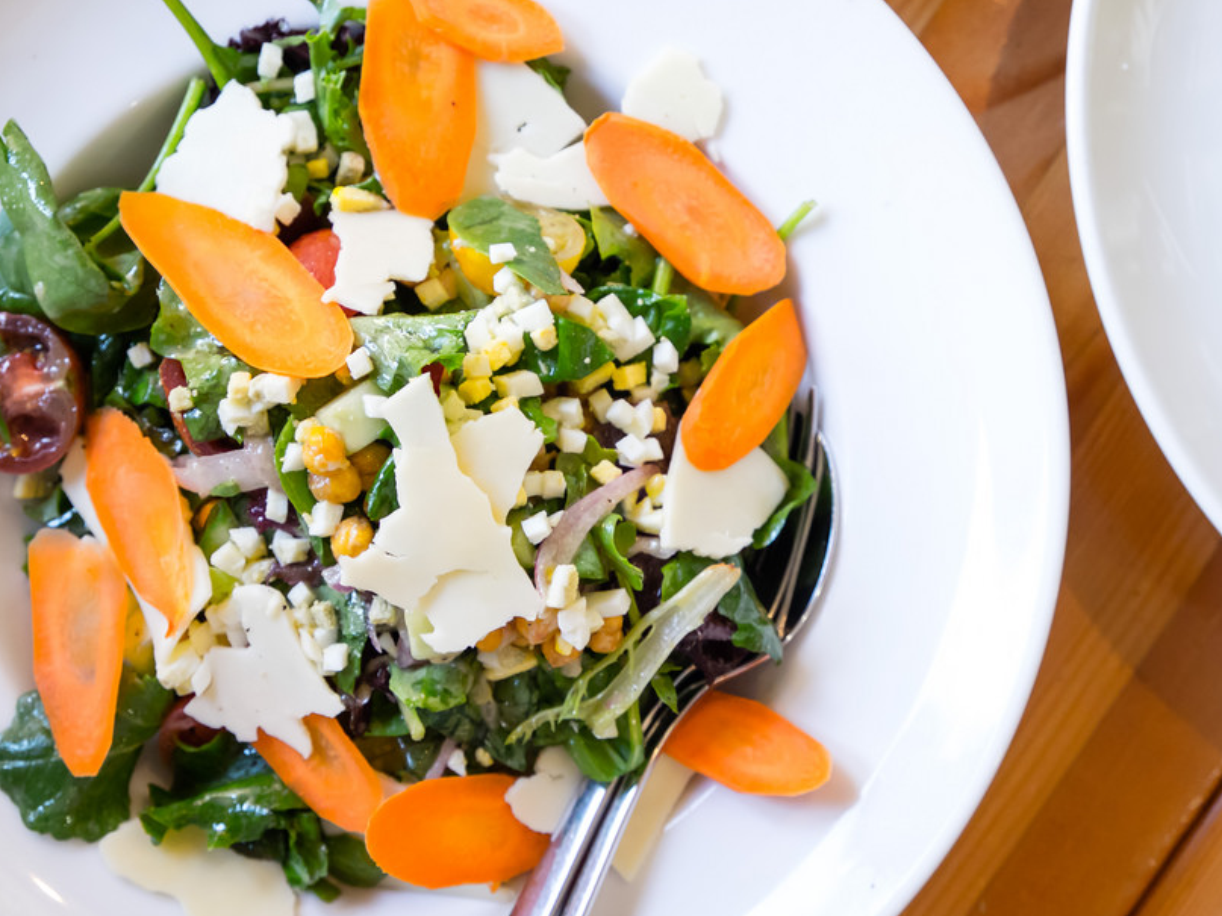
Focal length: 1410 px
Input: Teleop here, how wide is the carrot slice seen at 76,644 so I can set the jaws?
Output: 2.0 cm.
Input: Let me know the depth of the spinach leaf seen at 62,252.
Output: 29.1 cm.
Input: Please tell me the depth of the sliced red onion seen at 585,521 as seen from the camera.
Output: 29.6 cm.
